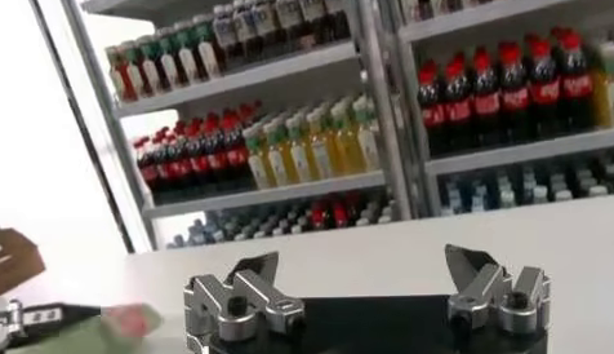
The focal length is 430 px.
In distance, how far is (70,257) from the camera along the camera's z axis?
9.221 feet

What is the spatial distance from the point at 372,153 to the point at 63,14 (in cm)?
189.5

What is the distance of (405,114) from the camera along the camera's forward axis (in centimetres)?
111.0

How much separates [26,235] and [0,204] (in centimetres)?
25.0

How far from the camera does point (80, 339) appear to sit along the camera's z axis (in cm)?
37.1

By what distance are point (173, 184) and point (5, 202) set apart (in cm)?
196.4

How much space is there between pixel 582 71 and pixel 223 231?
1.183 m

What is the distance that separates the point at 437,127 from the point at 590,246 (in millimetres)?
693

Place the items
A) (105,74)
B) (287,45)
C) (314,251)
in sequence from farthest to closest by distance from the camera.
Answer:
(105,74), (287,45), (314,251)

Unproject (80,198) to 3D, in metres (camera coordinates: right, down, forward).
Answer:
(-1.301, 0.121, 2.623)

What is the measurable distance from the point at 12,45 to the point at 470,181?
248.2 centimetres

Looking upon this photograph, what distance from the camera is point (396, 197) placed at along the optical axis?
1088 millimetres

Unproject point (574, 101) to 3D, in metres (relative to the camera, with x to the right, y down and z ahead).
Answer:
(0.648, -0.183, 0.966)

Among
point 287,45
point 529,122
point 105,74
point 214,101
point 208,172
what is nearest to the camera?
point 529,122

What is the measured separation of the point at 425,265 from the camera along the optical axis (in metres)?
0.512

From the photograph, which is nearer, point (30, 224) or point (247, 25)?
point (247, 25)

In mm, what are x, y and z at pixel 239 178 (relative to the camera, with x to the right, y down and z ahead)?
(-212, 5, 1397)

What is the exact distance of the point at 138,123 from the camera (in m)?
2.293

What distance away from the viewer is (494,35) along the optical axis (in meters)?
1.255

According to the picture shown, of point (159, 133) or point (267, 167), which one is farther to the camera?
point (159, 133)

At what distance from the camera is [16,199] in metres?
2.812

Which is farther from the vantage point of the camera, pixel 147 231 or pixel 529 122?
pixel 147 231

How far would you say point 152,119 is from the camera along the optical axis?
222.1cm
